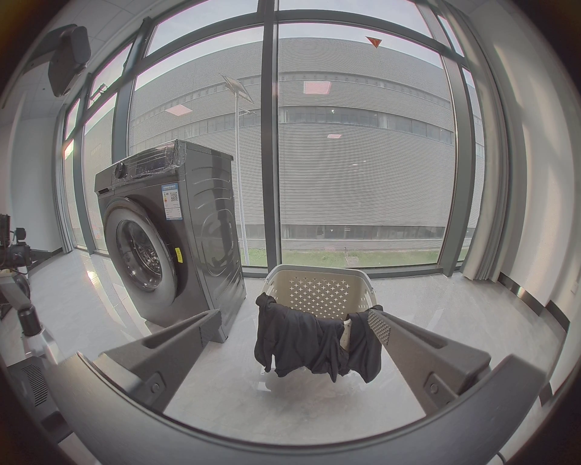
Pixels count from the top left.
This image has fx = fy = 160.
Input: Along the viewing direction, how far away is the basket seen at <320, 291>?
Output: 65.2 centimeters, roughly.
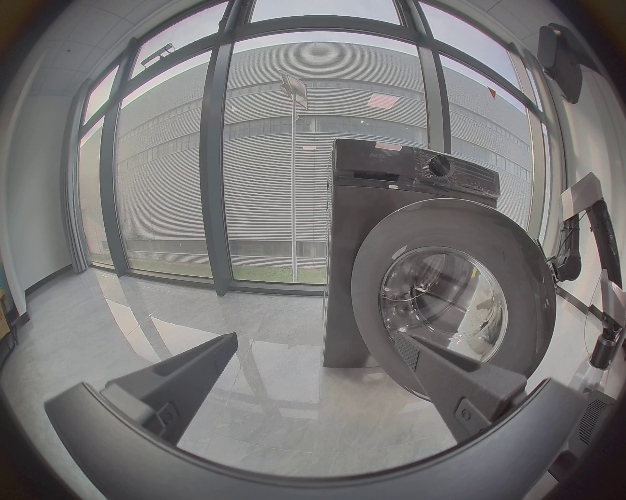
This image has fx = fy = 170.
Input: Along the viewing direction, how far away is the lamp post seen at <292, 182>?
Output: 102.3 centimeters, roughly.
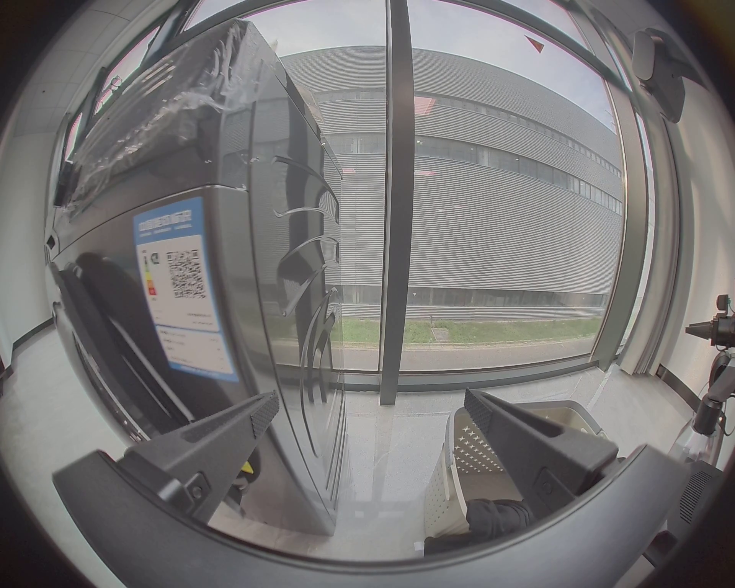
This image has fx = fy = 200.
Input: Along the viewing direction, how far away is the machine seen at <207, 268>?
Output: 8.2 centimeters, roughly.
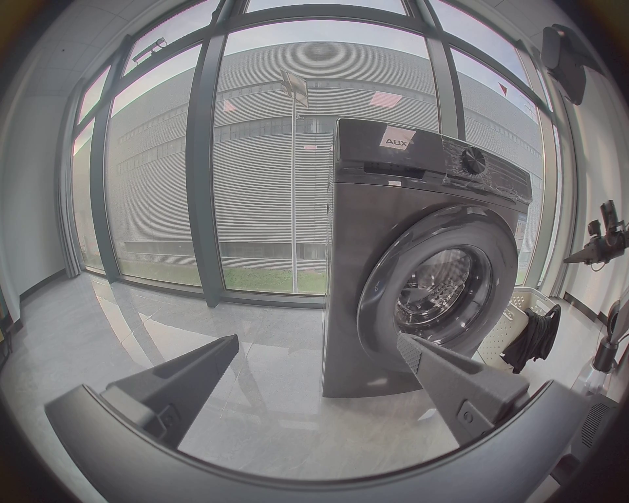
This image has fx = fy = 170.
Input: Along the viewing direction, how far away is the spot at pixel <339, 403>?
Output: 48.7 centimeters, roughly.
